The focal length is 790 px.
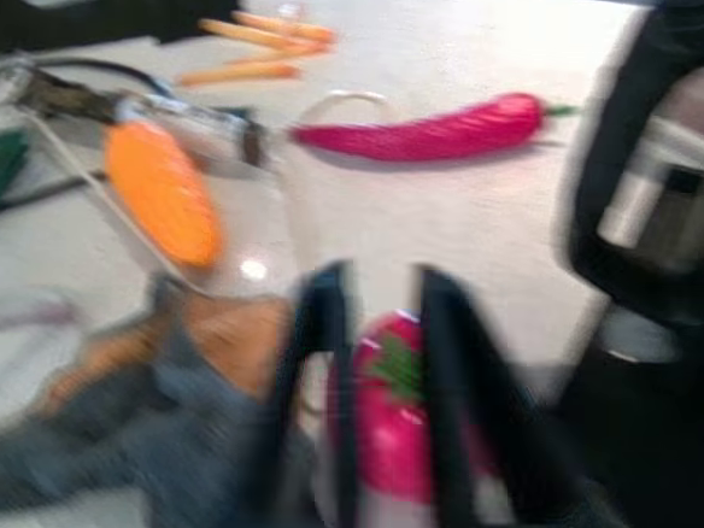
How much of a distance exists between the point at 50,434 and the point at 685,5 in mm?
308

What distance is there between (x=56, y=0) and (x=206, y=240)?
1.394 ft

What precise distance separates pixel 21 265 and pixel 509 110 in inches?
12.55

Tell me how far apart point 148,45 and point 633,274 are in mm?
472

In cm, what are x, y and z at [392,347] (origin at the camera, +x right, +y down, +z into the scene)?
(1.6, 3.5, 32.1)

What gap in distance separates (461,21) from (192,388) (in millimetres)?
435

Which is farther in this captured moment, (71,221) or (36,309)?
(71,221)

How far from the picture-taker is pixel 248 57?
0.631m

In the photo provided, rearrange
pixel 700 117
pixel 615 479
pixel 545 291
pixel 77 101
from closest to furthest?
pixel 615 479 < pixel 545 291 < pixel 700 117 < pixel 77 101

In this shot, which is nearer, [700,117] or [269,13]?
[700,117]

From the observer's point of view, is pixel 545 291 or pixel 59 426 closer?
pixel 59 426

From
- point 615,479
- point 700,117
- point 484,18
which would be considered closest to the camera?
point 615,479

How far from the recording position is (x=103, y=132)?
55.0cm

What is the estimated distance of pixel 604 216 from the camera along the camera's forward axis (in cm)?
31.7

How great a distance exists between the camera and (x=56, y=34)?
2.259 ft

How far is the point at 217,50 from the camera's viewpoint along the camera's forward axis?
0.648m

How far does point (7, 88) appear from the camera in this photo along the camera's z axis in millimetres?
598

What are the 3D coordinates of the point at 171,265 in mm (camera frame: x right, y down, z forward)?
(-104, 2, 445)

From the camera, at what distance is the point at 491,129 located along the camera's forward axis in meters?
0.504

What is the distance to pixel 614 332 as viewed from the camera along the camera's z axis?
382 millimetres

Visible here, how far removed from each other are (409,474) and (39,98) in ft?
1.347

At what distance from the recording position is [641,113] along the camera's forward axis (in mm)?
289

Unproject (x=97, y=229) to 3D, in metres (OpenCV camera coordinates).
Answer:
(-0.161, -0.021, 0.489)
